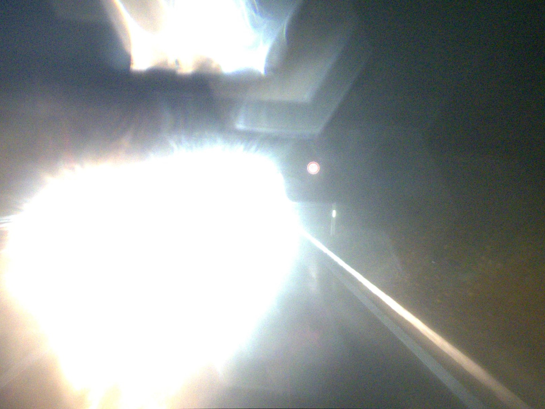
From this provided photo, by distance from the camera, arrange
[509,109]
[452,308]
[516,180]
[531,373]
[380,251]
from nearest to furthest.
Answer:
[531,373] → [452,308] → [516,180] → [380,251] → [509,109]

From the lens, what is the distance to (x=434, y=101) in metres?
37.1

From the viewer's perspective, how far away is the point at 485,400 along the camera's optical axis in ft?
28.2

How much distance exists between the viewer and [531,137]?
22.3 m

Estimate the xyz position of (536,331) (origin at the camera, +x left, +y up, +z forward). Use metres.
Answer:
(-2.64, -1.26, 11.68)

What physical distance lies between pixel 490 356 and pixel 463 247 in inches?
298

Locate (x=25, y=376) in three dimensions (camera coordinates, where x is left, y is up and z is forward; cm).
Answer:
(202, -139, 956)

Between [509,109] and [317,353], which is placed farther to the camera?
[317,353]

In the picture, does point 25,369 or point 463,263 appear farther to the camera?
point 463,263

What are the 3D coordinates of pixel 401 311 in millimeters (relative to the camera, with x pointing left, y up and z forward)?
(-1584, -1305, 14326)

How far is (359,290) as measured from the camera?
17832 mm

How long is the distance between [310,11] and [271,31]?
383 centimetres

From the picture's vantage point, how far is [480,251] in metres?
15.7

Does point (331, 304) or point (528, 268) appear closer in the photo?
point (528, 268)

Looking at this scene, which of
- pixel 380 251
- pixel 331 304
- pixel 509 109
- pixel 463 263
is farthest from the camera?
pixel 331 304

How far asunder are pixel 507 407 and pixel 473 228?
419 inches

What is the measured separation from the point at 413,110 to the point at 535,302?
31090 millimetres

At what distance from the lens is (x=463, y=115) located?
32635mm

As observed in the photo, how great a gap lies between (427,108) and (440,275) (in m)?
20.4

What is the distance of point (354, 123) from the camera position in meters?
57.8

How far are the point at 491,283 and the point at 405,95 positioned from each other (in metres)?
29.1

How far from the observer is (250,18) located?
49.0 m

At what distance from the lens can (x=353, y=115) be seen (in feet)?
189
